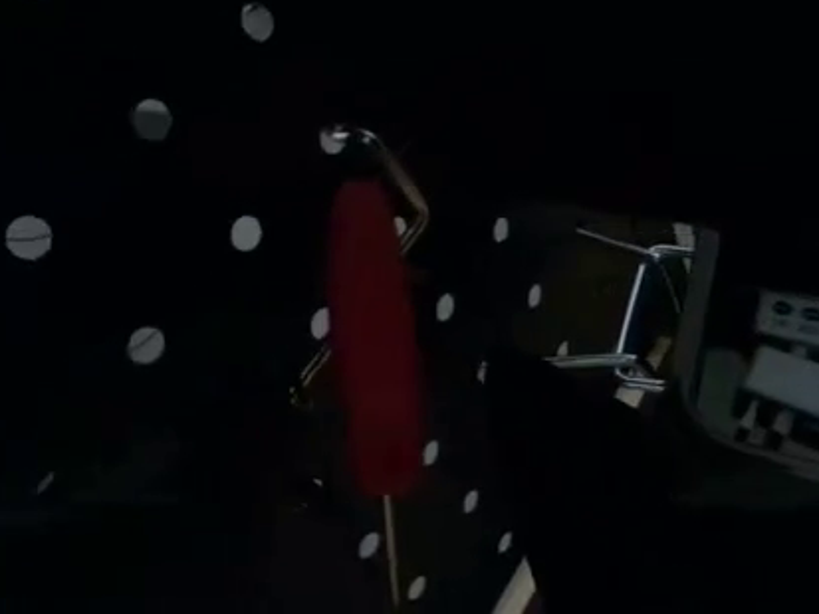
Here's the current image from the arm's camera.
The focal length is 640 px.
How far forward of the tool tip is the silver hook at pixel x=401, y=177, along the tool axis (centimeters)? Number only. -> 7.5
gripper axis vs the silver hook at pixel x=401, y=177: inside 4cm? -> yep
